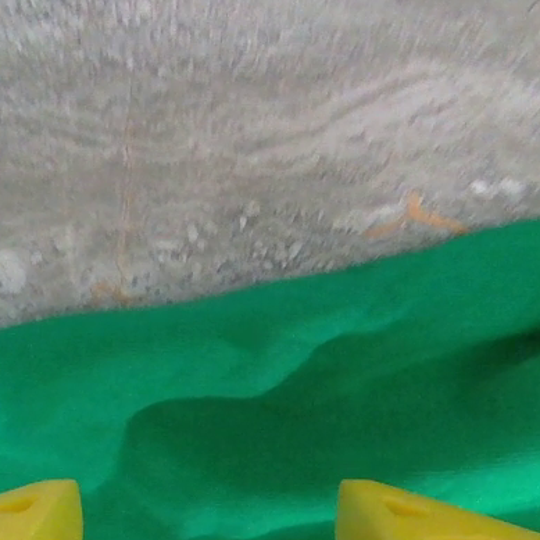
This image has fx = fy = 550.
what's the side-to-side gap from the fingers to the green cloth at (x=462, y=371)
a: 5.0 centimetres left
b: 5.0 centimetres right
b
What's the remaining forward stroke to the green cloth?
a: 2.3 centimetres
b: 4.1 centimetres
a
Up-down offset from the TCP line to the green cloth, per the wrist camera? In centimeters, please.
1.4 centimetres up.
